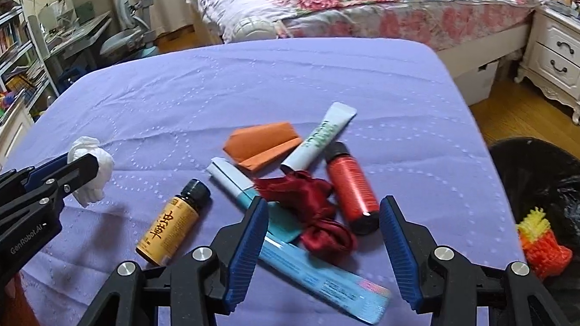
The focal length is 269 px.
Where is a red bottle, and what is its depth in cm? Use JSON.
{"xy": [352, 188], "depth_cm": 16.3}
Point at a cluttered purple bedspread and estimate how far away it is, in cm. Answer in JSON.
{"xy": [280, 81], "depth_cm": 30.0}
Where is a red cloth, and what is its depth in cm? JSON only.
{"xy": [319, 216], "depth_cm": 14.7}
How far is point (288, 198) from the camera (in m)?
0.160
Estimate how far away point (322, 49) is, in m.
0.359
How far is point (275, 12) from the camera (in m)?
0.530
